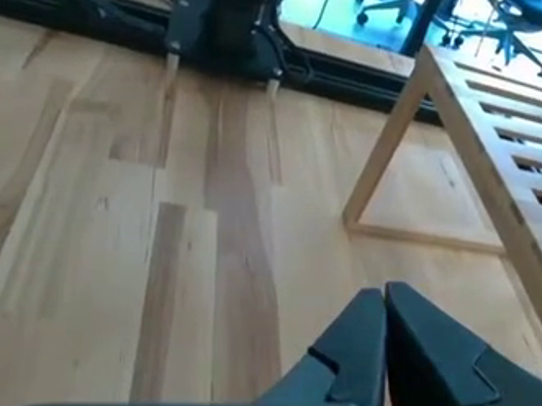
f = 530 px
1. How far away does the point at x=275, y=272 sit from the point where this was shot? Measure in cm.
39.5
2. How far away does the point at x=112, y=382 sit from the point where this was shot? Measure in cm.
30.2
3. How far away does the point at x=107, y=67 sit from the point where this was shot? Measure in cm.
53.3
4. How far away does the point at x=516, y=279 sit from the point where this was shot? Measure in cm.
46.6
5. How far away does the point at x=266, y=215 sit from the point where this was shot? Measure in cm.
43.8
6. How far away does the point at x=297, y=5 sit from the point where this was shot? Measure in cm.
306.4
